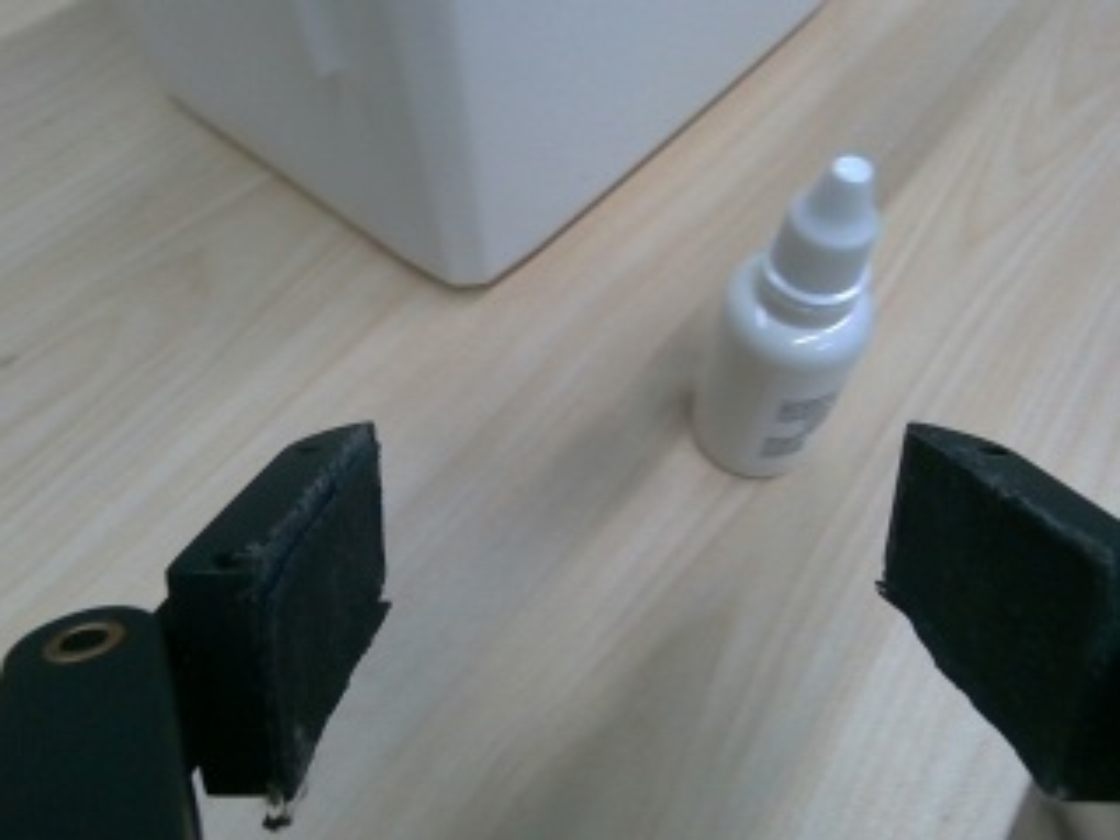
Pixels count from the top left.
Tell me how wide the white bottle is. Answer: 2.8 cm
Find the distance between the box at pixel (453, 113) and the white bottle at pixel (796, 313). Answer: 8.3 cm
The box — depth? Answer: 16.1 cm
